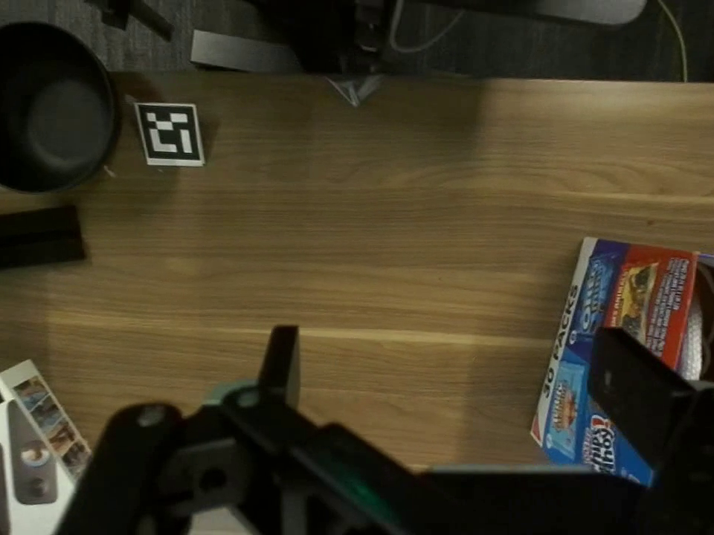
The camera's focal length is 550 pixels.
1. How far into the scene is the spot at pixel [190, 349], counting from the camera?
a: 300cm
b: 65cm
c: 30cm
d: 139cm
b
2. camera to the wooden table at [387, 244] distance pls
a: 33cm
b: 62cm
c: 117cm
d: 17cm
b
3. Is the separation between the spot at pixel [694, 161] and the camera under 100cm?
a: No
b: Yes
b
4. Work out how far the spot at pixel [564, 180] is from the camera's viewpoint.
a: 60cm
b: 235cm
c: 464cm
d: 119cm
a
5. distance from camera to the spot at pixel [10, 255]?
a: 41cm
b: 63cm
b
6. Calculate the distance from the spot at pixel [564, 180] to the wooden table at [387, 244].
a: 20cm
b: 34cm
a
